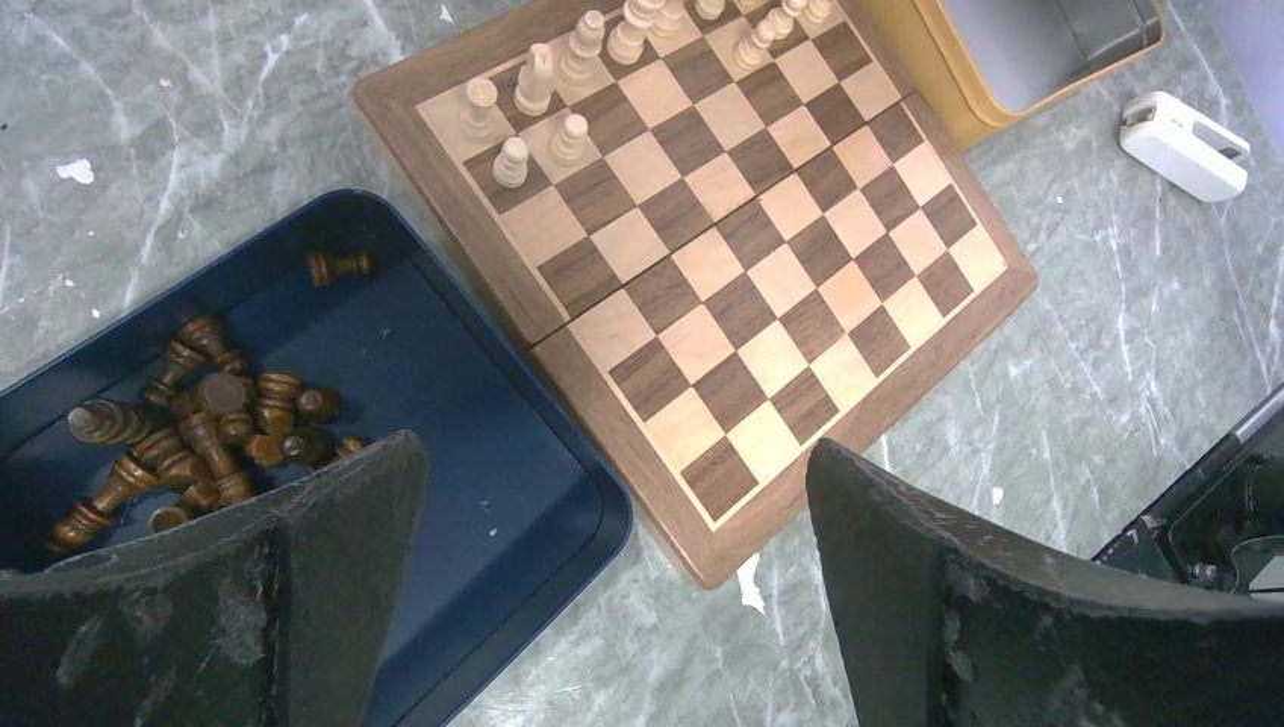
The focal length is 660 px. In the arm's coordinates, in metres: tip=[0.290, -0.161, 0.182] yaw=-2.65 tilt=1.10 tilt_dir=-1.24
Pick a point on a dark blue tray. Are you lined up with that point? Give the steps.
Dark blue tray: at (385, 336)
Where the gripper would land if it went straight down: (515, 466)
Offset right in the image: about -0.062 m
Offset up in the image: about 0.057 m
Image right, in the arm's axes = (cos(yaw), sin(yaw)) = (cos(-2.65), sin(-2.65)) = (-0.882, -0.472)
Image up, in the arm's axes = (-sin(yaw), cos(yaw)) = (0.472, -0.882)
Move = offset right * image right + offset up * image up = -0.062 * (-0.882, -0.472) + 0.057 * (0.472, -0.882) = (0.082, -0.021) m
Target = tip + move = (0.290, -0.161) + (0.082, -0.021) = (0.372, -0.182) m
Distance to move = sqrt(0.082^2 + (-0.021)^2) = 0.085 m
Lined up (within 0.02 m)? 0.085 >= 0.02, so no
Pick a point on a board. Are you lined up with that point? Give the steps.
Board: at (747, 276)
Where the gripper would land if it went straight down: (515, 466)
Offset right in the image: about 0.112 m
Offset up in the image: about 0.099 m
Image right, in the arm's axes = (cos(yaw), sin(yaw)) = (cos(-2.65), sin(-2.65)) = (-0.882, -0.472)
Image up, in the arm's axes = (-sin(yaw), cos(yaw)) = (0.472, -0.882)
Move = offset right * image right + offset up * image up = 0.112 * (-0.882, -0.472) + 0.099 * (0.472, -0.882) = (-0.052, -0.140) m
Target = tip + move = (0.290, -0.161) + (-0.052, -0.140) = (0.238, -0.301) m
Distance to move = sqrt((-0.052)^2 + (-0.140)^2) = 0.149 m
Lined up (within 0.02 m)? 0.149 >= 0.02, so no
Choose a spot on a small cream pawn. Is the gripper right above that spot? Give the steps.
Small cream pawn: at (515, 155)
Where the gripper would land if it went straight down: (515, 466)
Offset right in the image: about -0.012 m
Offset up in the image: about 0.131 m
Image right, in the arm's axes = (cos(yaw), sin(yaw)) = (cos(-2.65), sin(-2.65)) = (-0.882, -0.472)
Image up, in the arm's axes = (-sin(yaw), cos(yaw)) = (0.472, -0.882)
Move = offset right * image right + offset up * image up = -0.012 * (-0.882, -0.472) + 0.131 * (0.472, -0.882) = (0.072, -0.110) m
Target = tip + move = (0.290, -0.161) + (0.072, -0.110) = (0.362, -0.271) m
Distance to move = sqrt(0.072^2 + (-0.110)^2) = 0.131 m
Lined up (within 0.02 m)? 0.131 >= 0.02, so no
